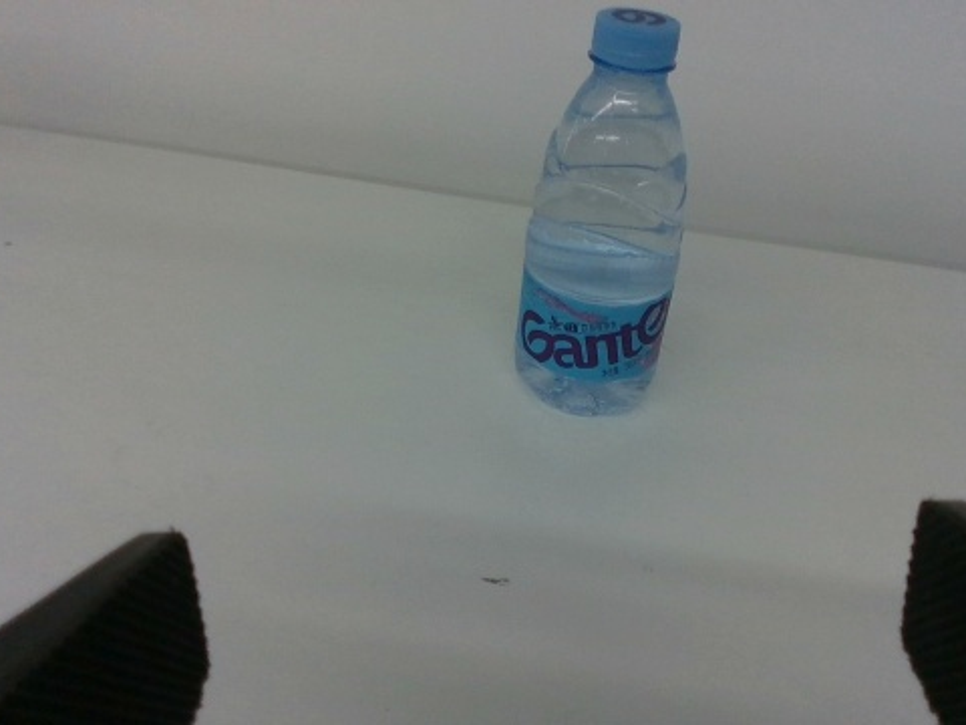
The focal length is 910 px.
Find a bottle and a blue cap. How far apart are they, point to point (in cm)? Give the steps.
Bottle: at (604, 232), depth ≈ 34.2 cm
Blue cap: at (634, 33), depth ≈ 30.3 cm
Difference across the image ≈ 6.0 cm
Depth difference = 34.2 − 30.3 = 3.9 cm
Straight-line distance = √(difference across the image² + depth difference²) = √(6.0² + 3.9²) = 7.2 cm
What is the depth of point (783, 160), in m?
0.591
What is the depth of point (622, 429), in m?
0.394
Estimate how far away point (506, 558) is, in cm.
32.4
